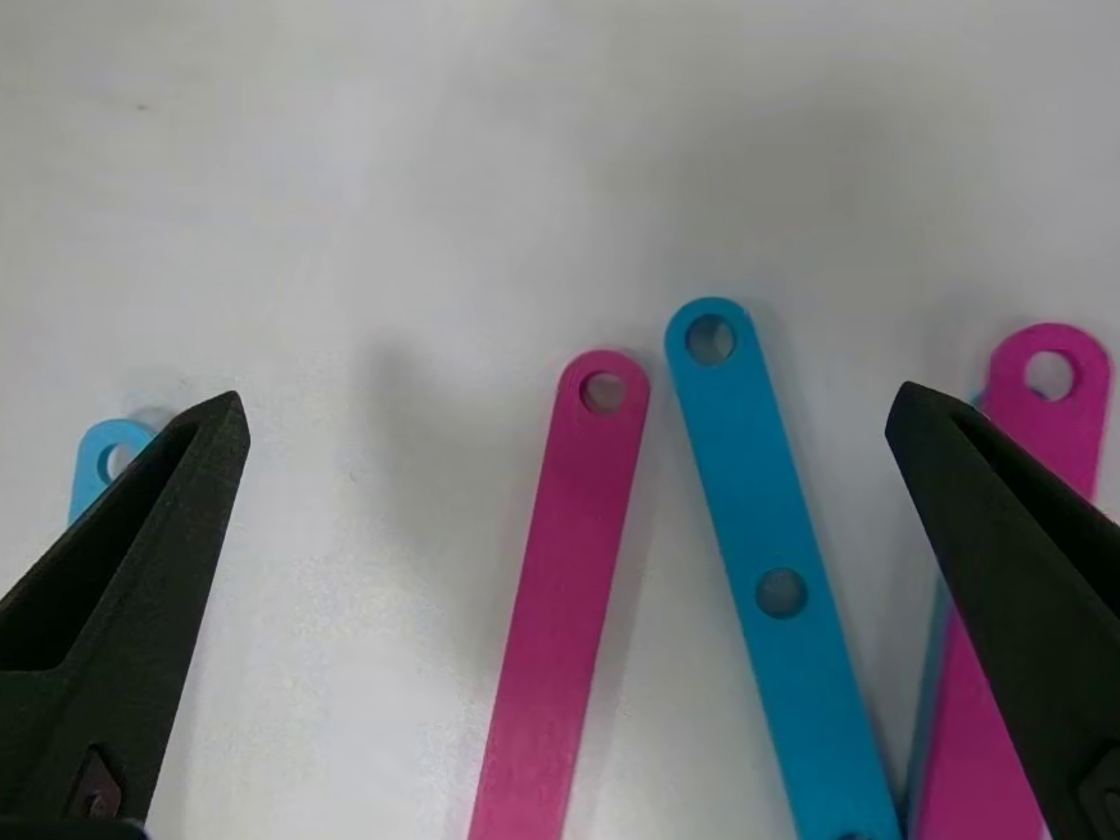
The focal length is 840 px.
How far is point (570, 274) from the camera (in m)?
0.174
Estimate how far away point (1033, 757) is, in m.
0.091
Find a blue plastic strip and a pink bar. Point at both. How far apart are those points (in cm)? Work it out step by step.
Blue plastic strip: pixel (836, 784), depth: about 15.4 cm
Pink bar: pixel (591, 452), depth: about 16.5 cm
Offset in the image plane: about 7.6 cm
Depth offset = 16.5 - 15.4 = 1.1 cm
Total distance = sqrt(offset in the image plane^2 + depth offset^2) = sqrt(7.6^2 + 1.1^2) = 7.7 cm
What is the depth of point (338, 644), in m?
0.178
